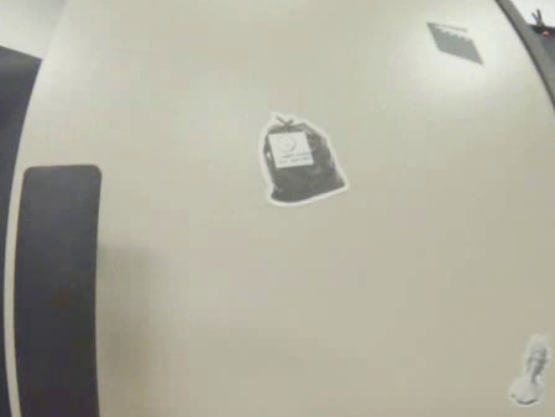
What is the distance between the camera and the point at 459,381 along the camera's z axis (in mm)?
179

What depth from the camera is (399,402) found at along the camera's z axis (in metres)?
0.172

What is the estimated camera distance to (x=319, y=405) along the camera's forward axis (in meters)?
0.167

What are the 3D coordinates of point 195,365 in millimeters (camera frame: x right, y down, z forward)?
(-37, 81, 165)

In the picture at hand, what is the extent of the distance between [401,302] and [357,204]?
0.195 ft

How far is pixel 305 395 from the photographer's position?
167mm

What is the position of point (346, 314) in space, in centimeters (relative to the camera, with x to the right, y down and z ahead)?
(3.4, 5.6, 18.1)

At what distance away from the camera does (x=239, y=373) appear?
0.546 feet

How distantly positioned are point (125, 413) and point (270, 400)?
7.1cm

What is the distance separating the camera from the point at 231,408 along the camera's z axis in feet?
0.528

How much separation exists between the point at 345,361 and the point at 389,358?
0.024 meters

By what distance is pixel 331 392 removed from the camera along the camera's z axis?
169mm

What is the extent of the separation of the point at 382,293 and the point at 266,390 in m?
0.078

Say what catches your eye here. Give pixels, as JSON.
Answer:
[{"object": "handle", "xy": [56, 322]}]

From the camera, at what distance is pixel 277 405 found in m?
0.164
